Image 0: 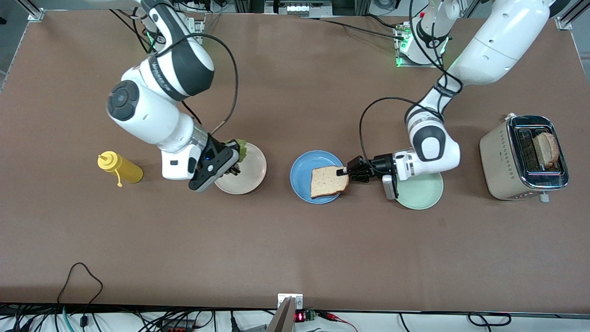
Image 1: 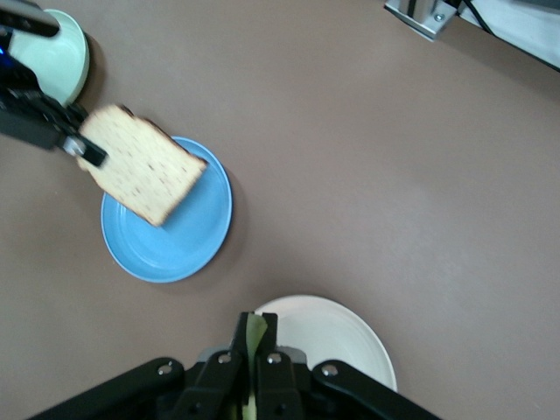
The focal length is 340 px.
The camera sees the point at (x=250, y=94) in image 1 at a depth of 475 mm.
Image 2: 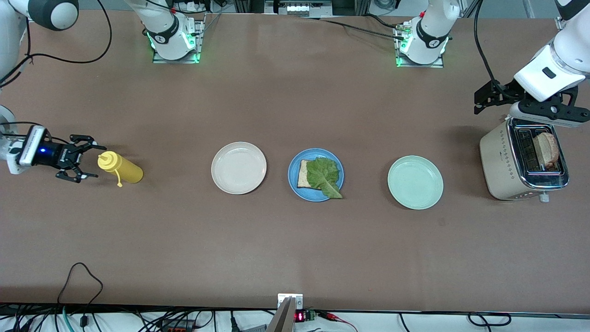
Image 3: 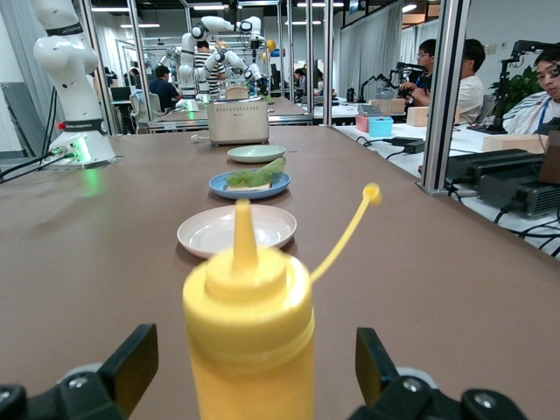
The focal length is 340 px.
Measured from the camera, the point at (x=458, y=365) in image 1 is 370 mm away.
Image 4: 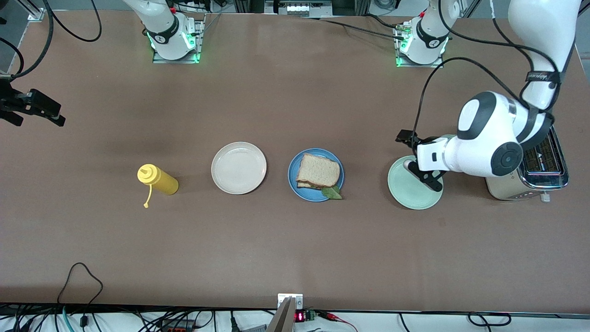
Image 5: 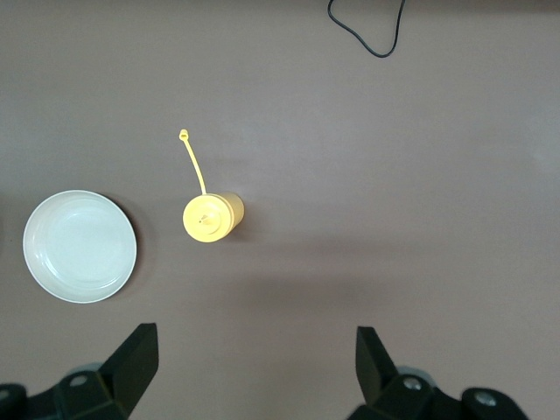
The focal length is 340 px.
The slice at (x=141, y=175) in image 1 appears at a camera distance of 410 mm.
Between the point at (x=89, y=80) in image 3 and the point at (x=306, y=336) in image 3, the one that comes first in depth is the point at (x=306, y=336) in image 3.
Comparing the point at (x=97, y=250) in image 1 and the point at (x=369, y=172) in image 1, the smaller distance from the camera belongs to the point at (x=369, y=172) in image 1.
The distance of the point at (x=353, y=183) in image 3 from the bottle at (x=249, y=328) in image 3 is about 741 mm.
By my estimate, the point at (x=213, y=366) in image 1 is 114 mm from the camera.
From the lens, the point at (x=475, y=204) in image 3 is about 710 mm away.
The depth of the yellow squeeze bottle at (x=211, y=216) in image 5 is 423 mm.
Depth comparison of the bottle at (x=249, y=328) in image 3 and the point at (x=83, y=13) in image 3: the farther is the point at (x=83, y=13) in image 3.
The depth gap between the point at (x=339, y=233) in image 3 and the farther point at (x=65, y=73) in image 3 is 439 mm.
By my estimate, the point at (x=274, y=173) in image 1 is 451 mm from the camera.
